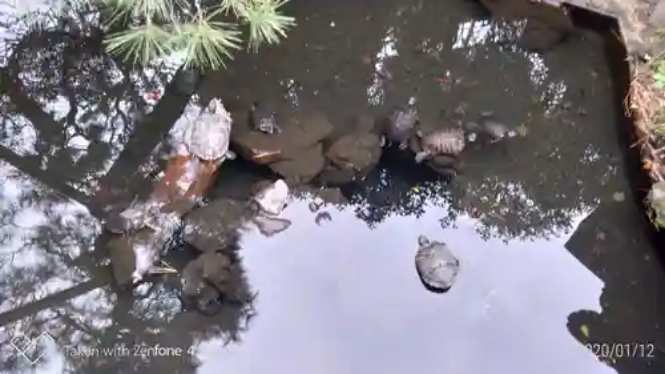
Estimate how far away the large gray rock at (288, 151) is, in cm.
282.6
